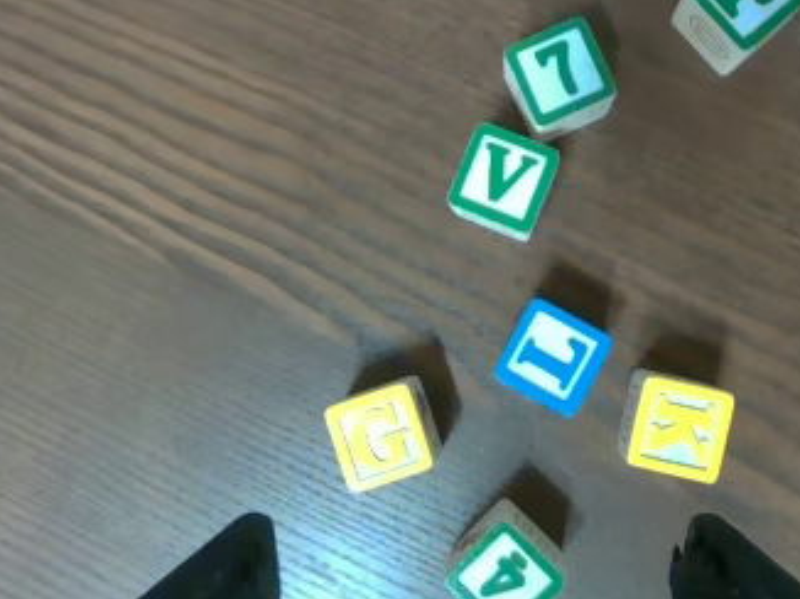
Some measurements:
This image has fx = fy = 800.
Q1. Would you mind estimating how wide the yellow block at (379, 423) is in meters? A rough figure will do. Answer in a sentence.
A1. The yellow block at (379, 423) is roughly 0.03 m across.

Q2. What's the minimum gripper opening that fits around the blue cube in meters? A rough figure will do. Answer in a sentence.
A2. From the image, the width of the blue cube is estimated at 0.03 m.

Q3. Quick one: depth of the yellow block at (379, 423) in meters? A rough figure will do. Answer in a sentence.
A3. In this image, the depth of the yellow block at (379, 423) is roughly 0.27 m.

